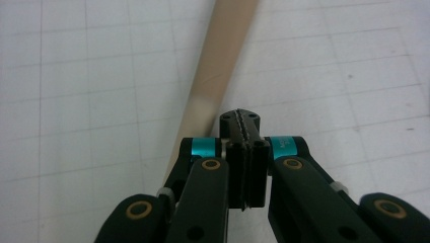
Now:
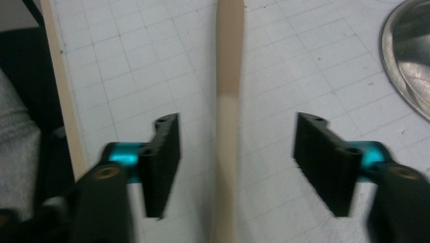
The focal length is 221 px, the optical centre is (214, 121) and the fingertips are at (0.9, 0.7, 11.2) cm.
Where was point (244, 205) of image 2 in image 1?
out of view
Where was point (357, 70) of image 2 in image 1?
[397, 105]
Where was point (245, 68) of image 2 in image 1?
[246, 64]
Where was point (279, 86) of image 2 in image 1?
[286, 101]
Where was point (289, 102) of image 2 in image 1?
[294, 128]
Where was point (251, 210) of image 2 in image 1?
out of view
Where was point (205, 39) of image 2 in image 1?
[202, 9]
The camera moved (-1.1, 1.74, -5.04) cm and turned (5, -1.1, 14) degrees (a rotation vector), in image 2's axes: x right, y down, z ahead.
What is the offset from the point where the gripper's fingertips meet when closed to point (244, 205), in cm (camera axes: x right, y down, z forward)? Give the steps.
In image 1: out of view, so can't triangulate
Estimated depth ~ 14.2 cm
Right of the camera = (x - centre x) * depth / focal length = (244 - 214) * 14.2 / 221 = 1.9 cm
Down from the camera = (y - centre y) * depth / focal length = (205 - 121) * 14.2 / 221 = 5.4 cm
Offset = (right, down, depth) - fingertips = (1.9, 5.4, 14.2) - (0.9, 0.7, 11.2) = (1.0, 4.7, 3.0) cm
Would the fingertips close on that exact spot? no
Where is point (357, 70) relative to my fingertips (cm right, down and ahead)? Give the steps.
In image 1: (397, 105)
Lens distortion: small
Without the rotation = (397, 105) rotated by (-5, 1.1, -14) degrees = (395, 80)
Parallax in x = 395 - 357 = 38 px
Pixels from centre = 395 - 214 = 181 px
Depth = (focal length * move right - pixels from centre * move ahead) / parallax = (221 * (-1.1) - 181 * (-5.04)) / 38 = (-243.1 - (-912.24)) / 38 = 669.14 / 38 = 17.6 cm
Right of the camera = (x - centre x) * depth / focal length = (357 - 214) * 17.6 / 221 = 11.4 cm
Down from the camera = (y - centre y) * depth / focal length = (70 - 121) * 17.6 / 221 = -4.1 cm
Offset = (right, down, depth) - fingertips = (11.4, -4.1, 17.6) - (0.9, 0.7, 11.2) = (10.5, -4.8, 6.4) cm
Would the fingertips close on that exact spot? no
